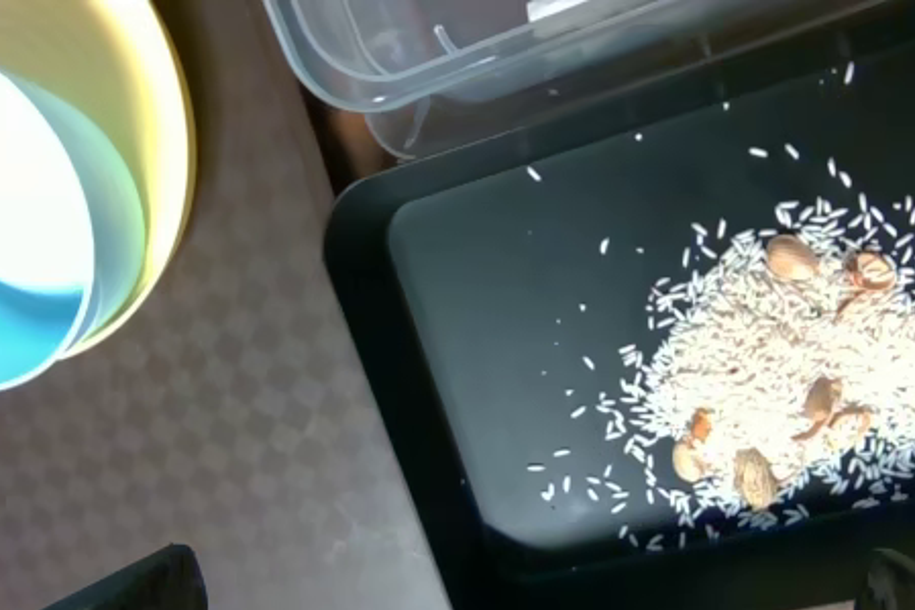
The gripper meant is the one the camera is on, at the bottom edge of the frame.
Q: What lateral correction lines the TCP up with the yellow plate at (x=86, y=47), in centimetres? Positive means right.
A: -16.4
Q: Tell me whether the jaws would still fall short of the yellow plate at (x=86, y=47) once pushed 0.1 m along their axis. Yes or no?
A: yes
